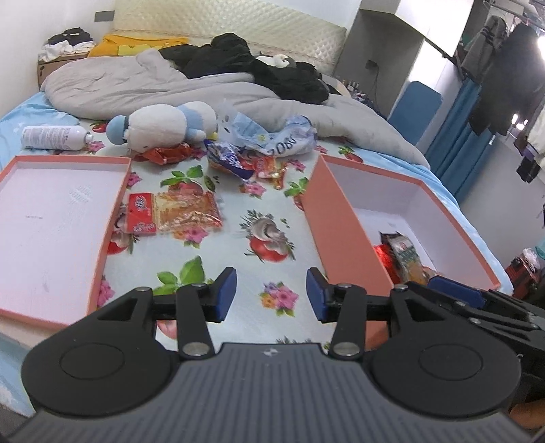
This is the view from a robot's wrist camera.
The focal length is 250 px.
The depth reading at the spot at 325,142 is 0.844 metres.
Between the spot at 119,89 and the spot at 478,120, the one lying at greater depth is the spot at 478,120.
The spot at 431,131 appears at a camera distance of 2.075 metres.
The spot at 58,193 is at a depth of 0.354 metres.
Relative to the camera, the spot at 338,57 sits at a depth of 1.827 metres.
